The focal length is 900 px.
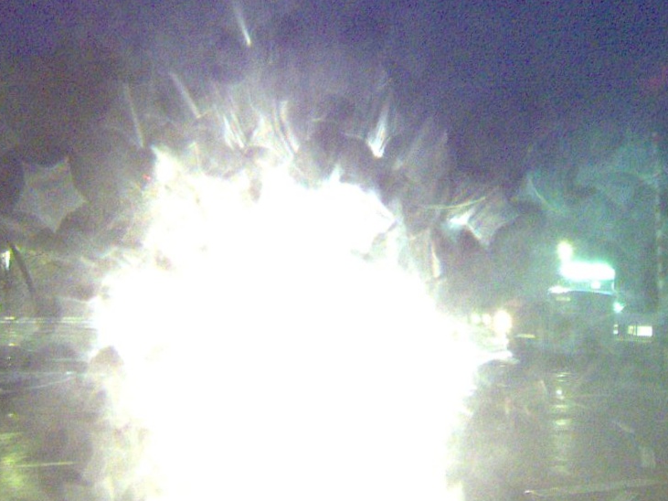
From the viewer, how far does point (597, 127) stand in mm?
23411

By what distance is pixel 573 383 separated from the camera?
1888cm

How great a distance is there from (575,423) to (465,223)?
60271 mm

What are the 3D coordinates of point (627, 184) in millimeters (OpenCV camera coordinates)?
(7294, -1567, 23410)

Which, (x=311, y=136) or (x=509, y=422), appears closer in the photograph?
(x=509, y=422)

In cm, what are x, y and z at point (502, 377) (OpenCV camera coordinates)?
(361, 266, 1976)

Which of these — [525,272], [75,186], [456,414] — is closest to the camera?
[456,414]

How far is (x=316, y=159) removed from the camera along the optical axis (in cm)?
6412

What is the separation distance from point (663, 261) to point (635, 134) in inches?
123

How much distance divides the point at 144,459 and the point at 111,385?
21.2 feet

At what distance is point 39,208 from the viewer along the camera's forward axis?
47.9 meters

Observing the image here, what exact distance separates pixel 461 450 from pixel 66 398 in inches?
268

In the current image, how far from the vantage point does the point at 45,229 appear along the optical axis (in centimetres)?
4857

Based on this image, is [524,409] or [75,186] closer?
[524,409]

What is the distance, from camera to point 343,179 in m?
64.9

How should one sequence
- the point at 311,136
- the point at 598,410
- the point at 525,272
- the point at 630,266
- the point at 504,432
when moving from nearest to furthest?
the point at 504,432 → the point at 598,410 → the point at 630,266 → the point at 525,272 → the point at 311,136

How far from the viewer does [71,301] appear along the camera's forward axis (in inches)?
2055

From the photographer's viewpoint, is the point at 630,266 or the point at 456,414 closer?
the point at 456,414

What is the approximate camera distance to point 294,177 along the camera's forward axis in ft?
190

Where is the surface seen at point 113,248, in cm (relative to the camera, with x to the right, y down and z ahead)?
(-1398, -13, 5598)

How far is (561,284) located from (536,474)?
3860 centimetres

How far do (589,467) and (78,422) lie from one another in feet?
20.0

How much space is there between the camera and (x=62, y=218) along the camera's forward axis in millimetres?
52162
